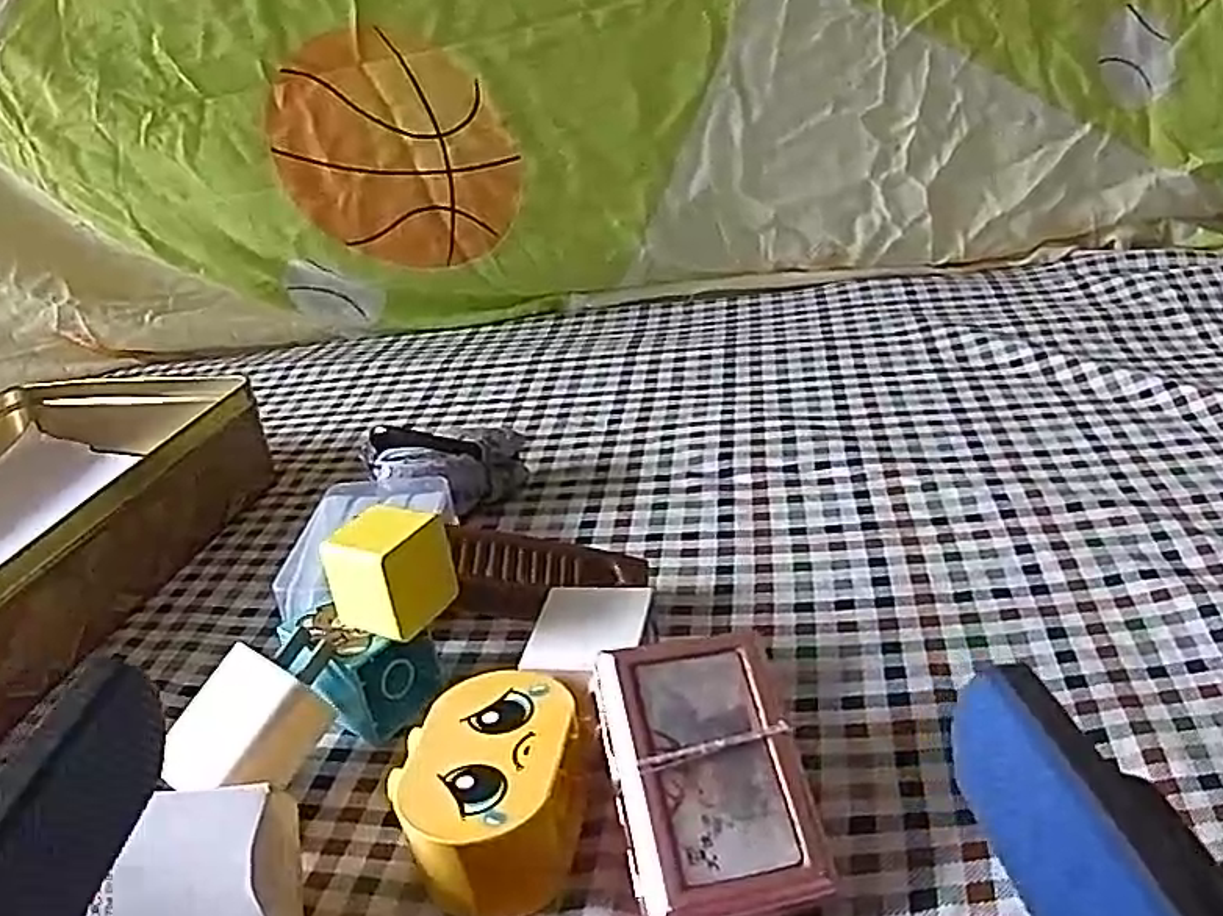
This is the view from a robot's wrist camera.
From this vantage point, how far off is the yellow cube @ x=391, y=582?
26.1 cm
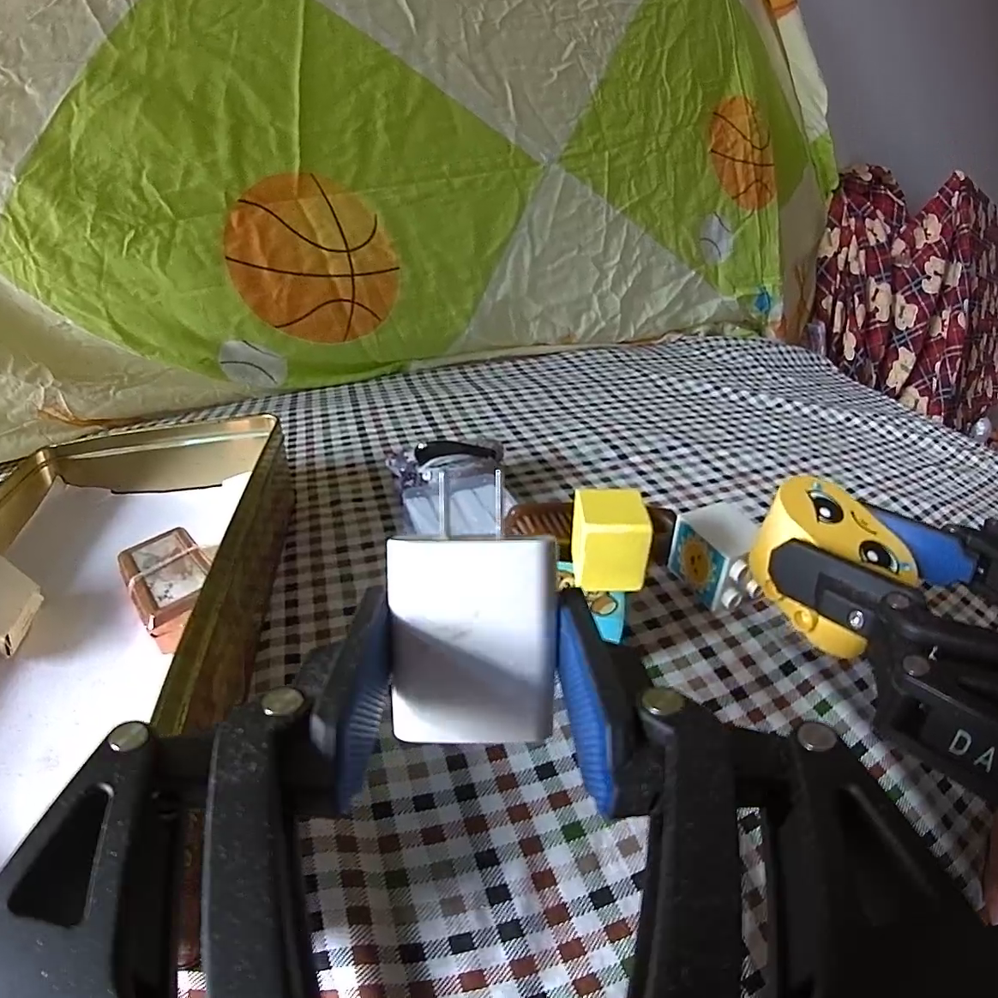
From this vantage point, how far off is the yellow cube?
17.2 cm
